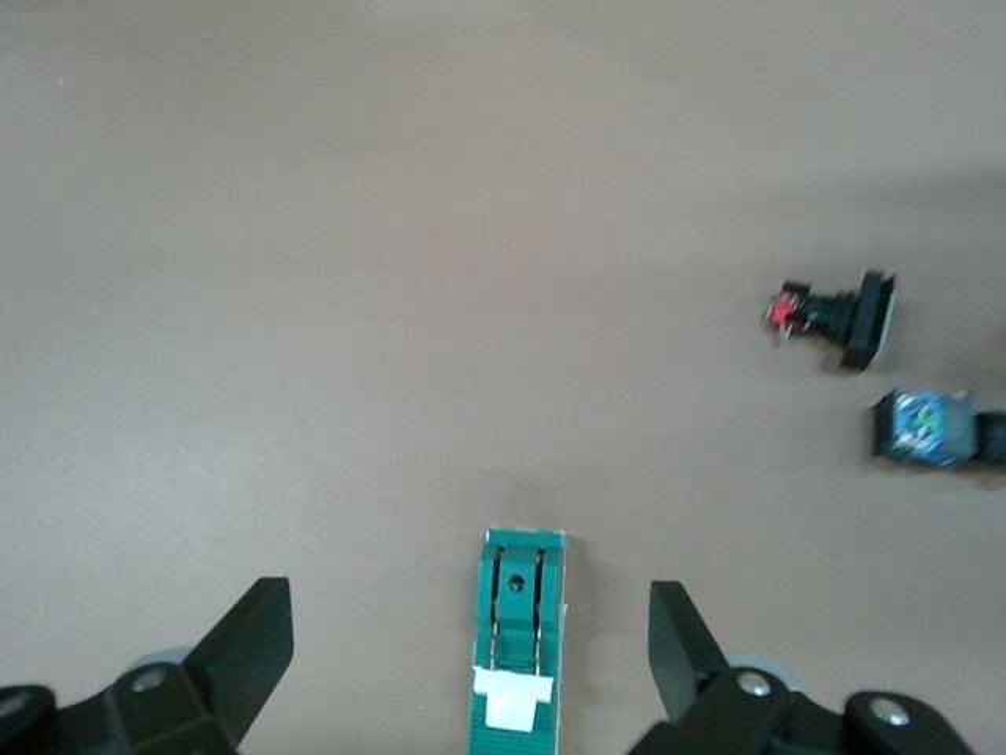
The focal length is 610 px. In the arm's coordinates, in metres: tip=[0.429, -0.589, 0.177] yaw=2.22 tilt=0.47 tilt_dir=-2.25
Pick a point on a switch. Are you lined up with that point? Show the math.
Switch: at (519, 655)
Spot straight below the gripper: (525, 616)
Error right in the picture ≈ -0.005 m
Error up in the picture ≈ -0.019 m
Picture right, in the arm's axes = (cos(yaw), sin(yaw)) = (cos(2.22), sin(2.22)) = (-0.605, 0.797)
Picture up, in the arm's axes = (-sin(yaw), cos(yaw)) = (-0.797, -0.605)
Move = error right × picture right + error up × picture up = -0.005 × (-0.605, 0.797) + (-0.019) × (-0.797, -0.605) = (0.018, 0.008) m
Target = tip + move = (0.429, -0.589) + (0.018, 0.008) = (0.447, -0.581) m
Distance to move = √(0.018² + 0.008²) = 0.01970 m
Lined up (within 0.02 m)? 0.01970 < 0.02, so yes
